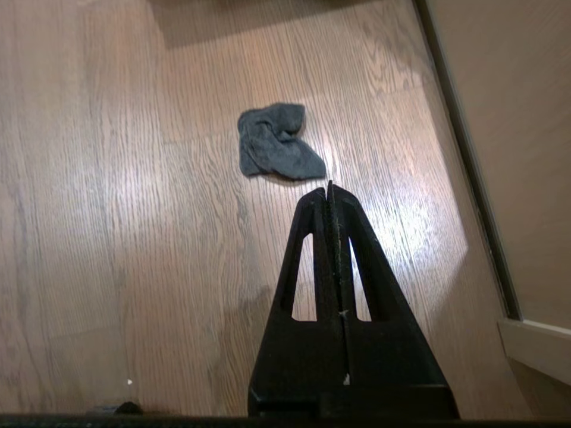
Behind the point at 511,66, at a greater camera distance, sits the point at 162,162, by 23.1 centimetres.
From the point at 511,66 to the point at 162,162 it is 55.6 centimetres.
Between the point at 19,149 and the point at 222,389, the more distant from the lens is the point at 19,149.
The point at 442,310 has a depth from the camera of 60.6 centimetres.
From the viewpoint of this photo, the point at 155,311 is 64.7 centimetres away.
